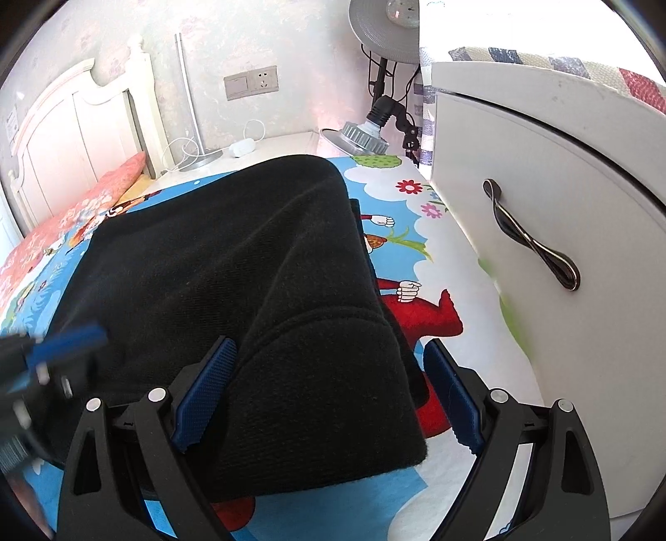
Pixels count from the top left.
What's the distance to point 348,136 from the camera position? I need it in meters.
0.462
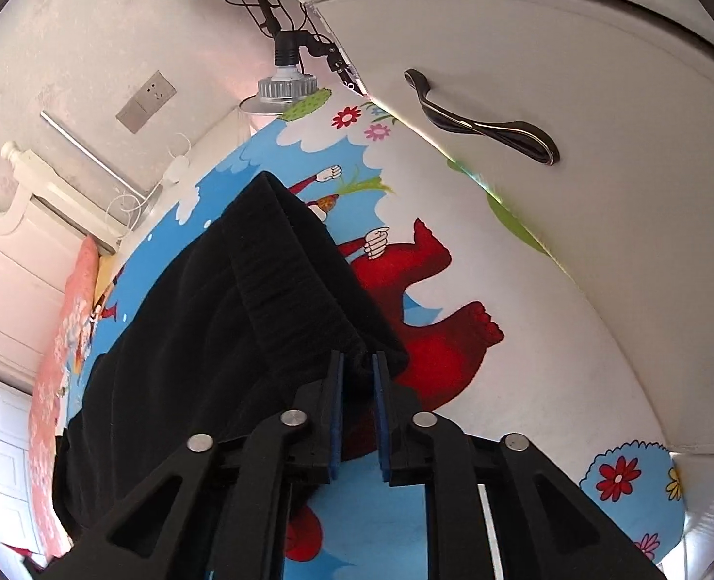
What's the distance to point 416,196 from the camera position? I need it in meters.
0.192
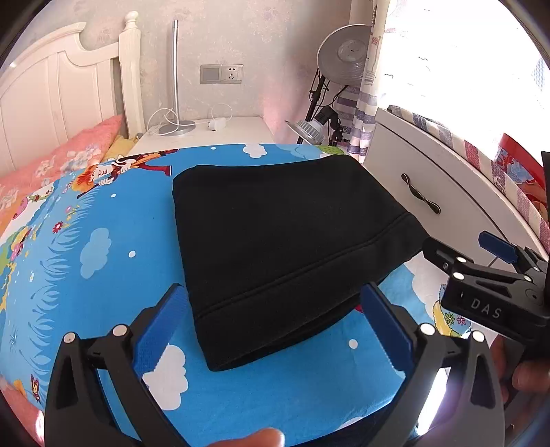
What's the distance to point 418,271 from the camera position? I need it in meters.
0.276
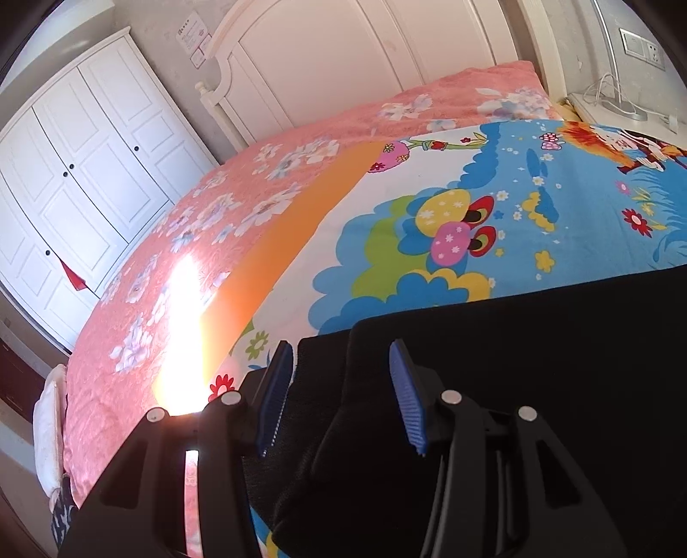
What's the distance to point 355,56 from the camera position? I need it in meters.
0.604
